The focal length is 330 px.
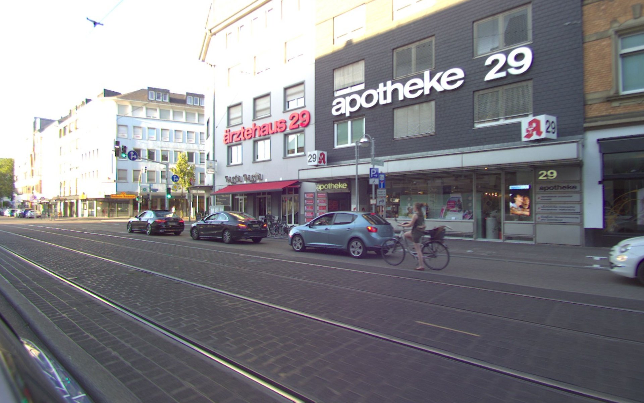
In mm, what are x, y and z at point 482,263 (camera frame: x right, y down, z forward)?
(4765, 1761, 9610)

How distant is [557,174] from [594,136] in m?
1.69

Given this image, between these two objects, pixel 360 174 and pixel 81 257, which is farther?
pixel 360 174

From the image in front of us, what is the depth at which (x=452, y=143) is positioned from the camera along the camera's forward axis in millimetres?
15334

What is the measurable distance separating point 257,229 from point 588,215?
12.7m

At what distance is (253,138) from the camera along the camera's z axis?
24845 millimetres

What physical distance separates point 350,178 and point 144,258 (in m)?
10.4

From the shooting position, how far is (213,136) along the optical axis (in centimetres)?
2842

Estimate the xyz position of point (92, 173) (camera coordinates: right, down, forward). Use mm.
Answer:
(-33211, -3872, 49480)

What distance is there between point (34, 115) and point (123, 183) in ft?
155

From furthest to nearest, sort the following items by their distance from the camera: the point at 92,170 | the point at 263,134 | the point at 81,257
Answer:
the point at 92,170 → the point at 263,134 → the point at 81,257

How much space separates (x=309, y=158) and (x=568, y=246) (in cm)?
1279

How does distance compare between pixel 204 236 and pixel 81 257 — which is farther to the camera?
pixel 204 236

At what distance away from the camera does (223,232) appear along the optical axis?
1464 centimetres

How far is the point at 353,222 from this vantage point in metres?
10.4

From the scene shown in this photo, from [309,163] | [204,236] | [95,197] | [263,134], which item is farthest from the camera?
[95,197]

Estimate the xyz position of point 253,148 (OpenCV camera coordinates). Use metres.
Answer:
(-4.71, -3.73, 24.89)

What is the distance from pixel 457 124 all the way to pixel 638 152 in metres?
6.26

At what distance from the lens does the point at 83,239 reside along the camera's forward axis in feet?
52.0

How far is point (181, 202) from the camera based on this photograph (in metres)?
55.1

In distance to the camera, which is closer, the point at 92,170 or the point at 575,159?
the point at 575,159

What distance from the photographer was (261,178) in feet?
78.9

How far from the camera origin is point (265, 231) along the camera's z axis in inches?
580
